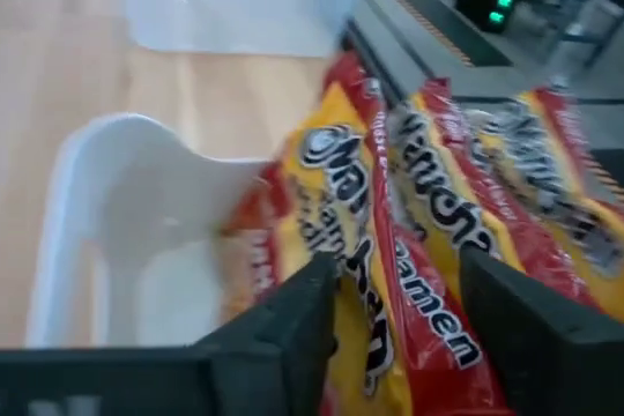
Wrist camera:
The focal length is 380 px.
Q: Which side would I find the packets @ (x=429, y=220) on relative to my fingers, left or right?
A: right
